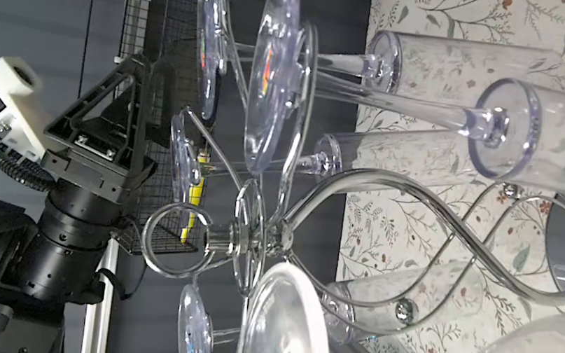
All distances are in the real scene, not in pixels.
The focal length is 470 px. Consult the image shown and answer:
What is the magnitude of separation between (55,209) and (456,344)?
0.438 m

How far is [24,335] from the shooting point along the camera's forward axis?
42.5 centimetres

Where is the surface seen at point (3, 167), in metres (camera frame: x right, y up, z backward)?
(-0.211, 0.008, -0.407)

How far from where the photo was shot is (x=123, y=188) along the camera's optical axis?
37.7cm

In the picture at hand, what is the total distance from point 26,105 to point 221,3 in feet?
0.784

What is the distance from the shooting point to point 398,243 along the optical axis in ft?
2.206

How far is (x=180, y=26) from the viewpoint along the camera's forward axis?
743 millimetres

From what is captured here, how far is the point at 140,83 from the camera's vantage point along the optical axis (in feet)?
1.218

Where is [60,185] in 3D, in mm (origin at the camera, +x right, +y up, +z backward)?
(-172, -5, -410)

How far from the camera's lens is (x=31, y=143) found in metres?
0.396

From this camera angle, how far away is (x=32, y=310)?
1.412 ft

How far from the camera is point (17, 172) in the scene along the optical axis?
40.4 cm

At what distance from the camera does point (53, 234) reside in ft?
1.372

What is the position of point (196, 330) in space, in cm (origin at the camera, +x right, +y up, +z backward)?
(-5.3, -9.3, -32.4)

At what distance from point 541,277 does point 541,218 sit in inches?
2.12
